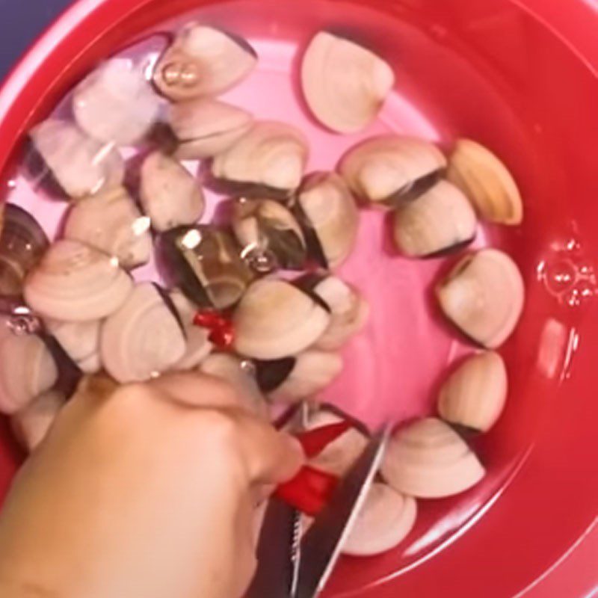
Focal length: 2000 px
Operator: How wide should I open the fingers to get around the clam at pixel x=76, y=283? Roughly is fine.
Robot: 0.04 m.
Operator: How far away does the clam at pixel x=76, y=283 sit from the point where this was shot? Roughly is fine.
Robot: 0.78 m.
